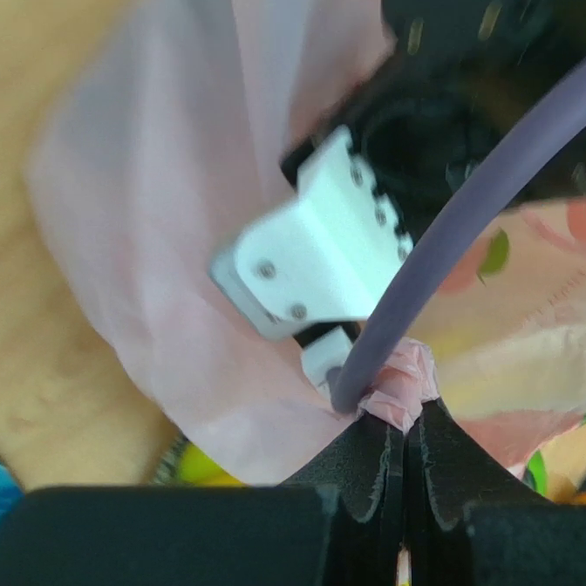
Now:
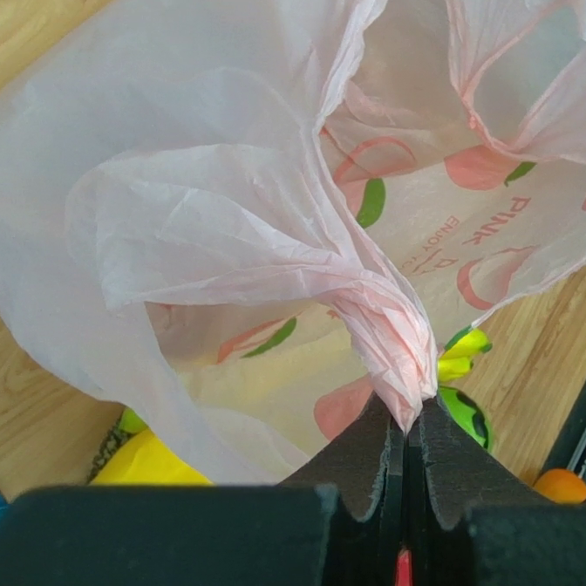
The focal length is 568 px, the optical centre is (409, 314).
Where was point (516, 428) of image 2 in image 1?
[562, 442]
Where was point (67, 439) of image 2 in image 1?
[107, 452]
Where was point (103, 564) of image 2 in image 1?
on the gripper
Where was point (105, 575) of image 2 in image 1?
on the gripper
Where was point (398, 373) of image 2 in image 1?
moved
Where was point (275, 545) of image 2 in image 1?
on the gripper
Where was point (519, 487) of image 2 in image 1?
on the gripper
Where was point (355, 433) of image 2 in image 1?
on the gripper
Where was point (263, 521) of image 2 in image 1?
on the gripper
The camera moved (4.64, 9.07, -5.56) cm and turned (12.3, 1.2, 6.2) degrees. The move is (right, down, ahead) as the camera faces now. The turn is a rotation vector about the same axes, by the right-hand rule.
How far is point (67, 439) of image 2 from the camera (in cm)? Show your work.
Same point in image 1: (107, 452)
Lens distortion: small
Without the rotation = (107, 452) rotated by (-12.3, -1.2, -6.2) degrees = (89, 630)
Shift in y = 630 - 439 = 191 px
Pixels from centre = 630 - 314 = 316 px
Depth = (focal length * move down - pixels from centre * move ahead) / shift = (568 * 9.07 - 316 * (-5.56)) / 191 = (5151.76 - (-1756.96)) / 191 = 6908.72 / 191 = 36.2 cm
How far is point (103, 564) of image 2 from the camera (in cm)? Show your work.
Same point in image 1: it moves with the camera, so can't triangulate
Depth ~ 3.1 cm
